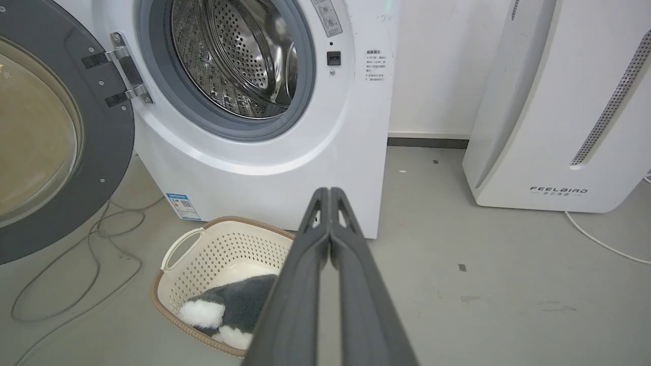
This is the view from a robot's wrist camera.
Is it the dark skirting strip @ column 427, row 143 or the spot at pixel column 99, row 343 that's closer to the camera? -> The spot at pixel column 99, row 343.
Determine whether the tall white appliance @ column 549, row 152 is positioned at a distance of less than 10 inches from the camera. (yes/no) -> No.
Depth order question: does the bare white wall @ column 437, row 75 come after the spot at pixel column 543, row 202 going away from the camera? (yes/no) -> Yes.
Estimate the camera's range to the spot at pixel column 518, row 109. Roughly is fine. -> 23 inches.
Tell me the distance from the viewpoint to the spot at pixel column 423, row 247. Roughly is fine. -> 27 inches.
